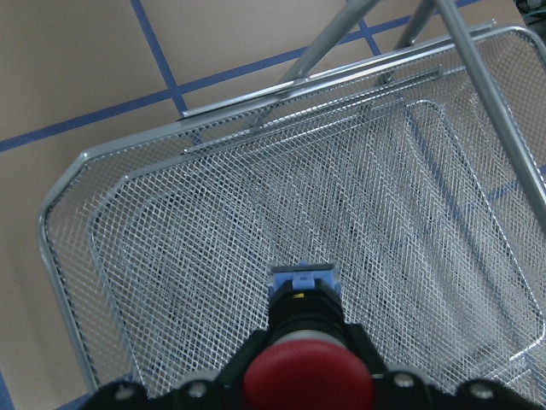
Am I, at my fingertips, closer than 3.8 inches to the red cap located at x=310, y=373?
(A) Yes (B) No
A
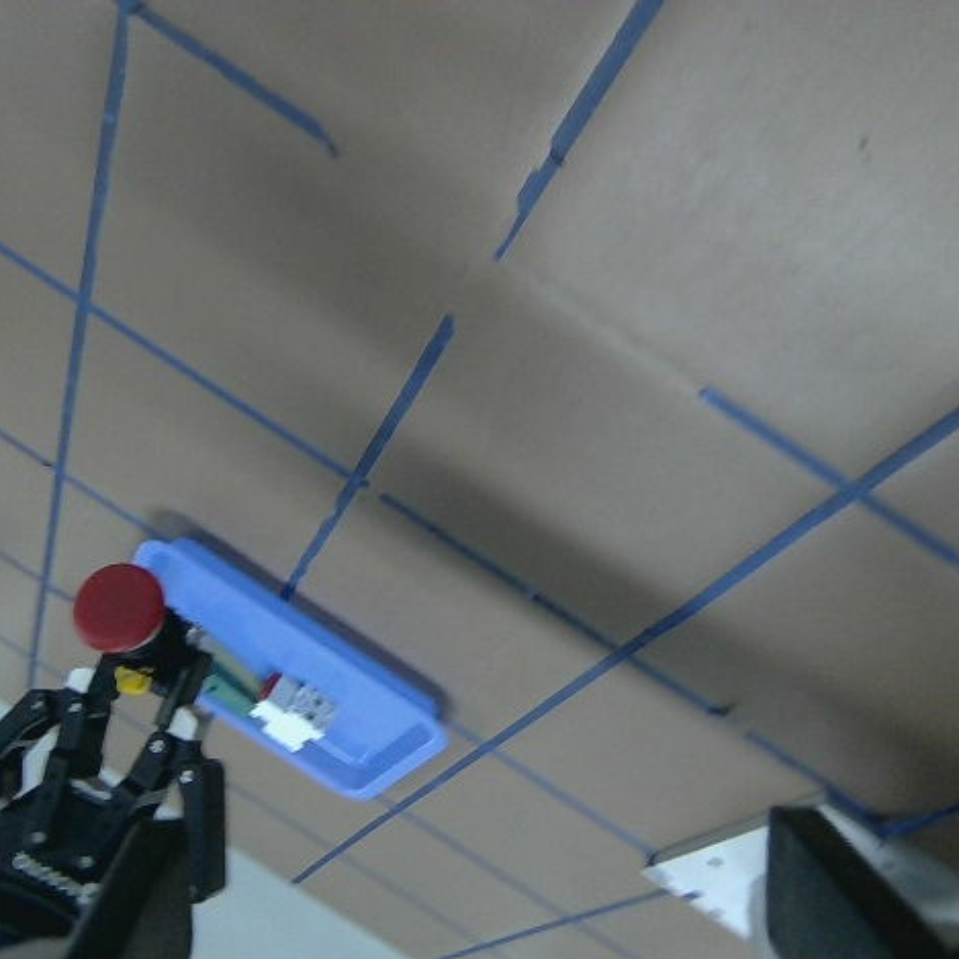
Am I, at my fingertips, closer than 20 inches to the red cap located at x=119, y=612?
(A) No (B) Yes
B
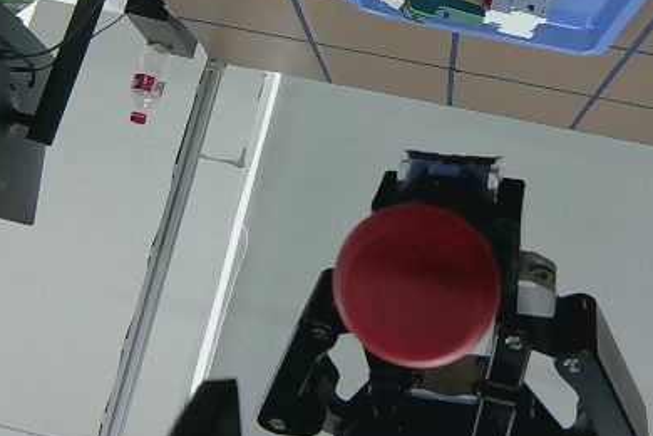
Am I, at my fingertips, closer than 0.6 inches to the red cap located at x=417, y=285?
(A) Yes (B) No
B
